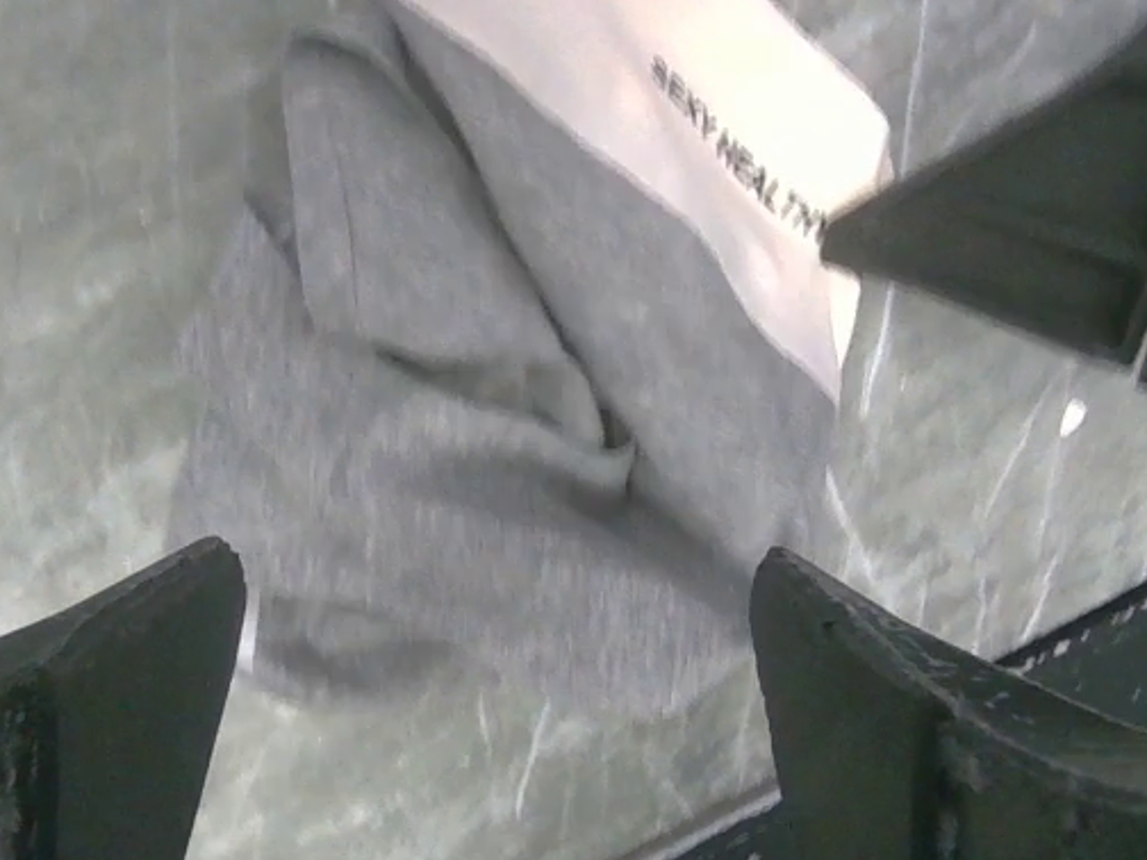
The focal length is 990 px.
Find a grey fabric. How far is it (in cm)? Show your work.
Position in the image: (510, 449)
Edge pixels: (204, 305), (816, 496)
Size in pixels = √((816 − 204)² + (496 − 305)²) = 641 px
Real size ≈ 15.1 cm
Depth = focal length × real size / size in pixels = 990 × 15.1 / 641 = 23.3 cm
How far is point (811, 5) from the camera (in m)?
0.25
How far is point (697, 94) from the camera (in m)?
0.25
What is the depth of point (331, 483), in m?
0.22
